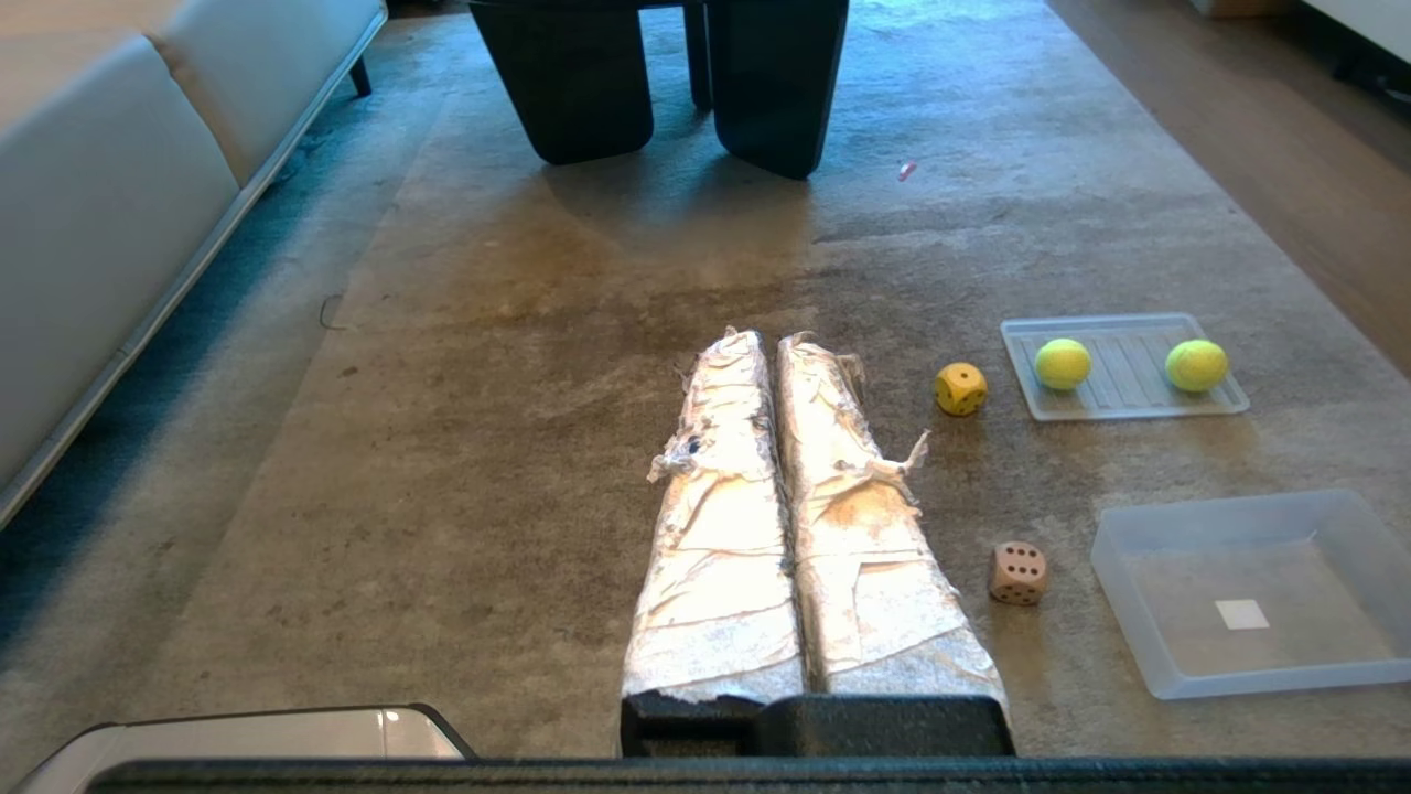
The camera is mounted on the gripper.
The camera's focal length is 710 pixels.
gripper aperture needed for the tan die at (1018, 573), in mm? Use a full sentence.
The width of the tan die at (1018, 573) is 58 mm.
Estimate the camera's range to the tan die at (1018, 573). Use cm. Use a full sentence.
The camera sees the tan die at (1018, 573) at a depth of 73.0 cm.
